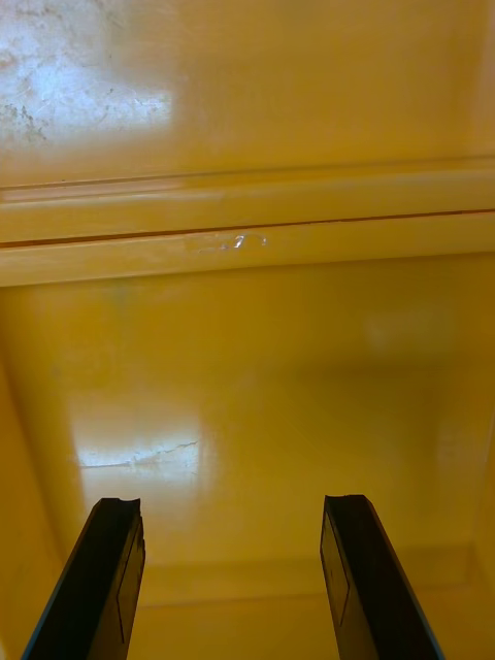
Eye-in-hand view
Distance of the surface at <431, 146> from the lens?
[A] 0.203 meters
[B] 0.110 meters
[A]
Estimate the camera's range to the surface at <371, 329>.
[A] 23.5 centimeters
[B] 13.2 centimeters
[A]
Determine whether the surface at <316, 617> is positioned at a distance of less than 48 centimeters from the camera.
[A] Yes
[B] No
[A]
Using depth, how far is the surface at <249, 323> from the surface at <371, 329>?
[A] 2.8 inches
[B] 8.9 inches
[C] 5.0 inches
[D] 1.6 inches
[A]
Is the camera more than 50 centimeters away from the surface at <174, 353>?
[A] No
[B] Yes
[A]
